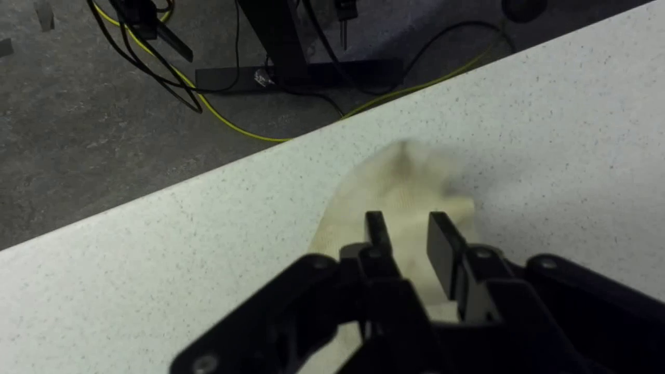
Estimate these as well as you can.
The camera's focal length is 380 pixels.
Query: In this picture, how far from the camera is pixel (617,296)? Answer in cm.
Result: 10.3 centimeters
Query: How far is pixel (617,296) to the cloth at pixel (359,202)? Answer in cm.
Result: 21.5 centimeters
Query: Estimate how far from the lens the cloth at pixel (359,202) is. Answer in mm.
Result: 310 millimeters
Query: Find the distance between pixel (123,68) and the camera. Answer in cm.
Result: 127.2 centimeters
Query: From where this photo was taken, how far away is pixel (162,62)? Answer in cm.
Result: 122.2 centimeters
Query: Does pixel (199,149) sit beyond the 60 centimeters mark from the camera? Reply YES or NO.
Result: YES
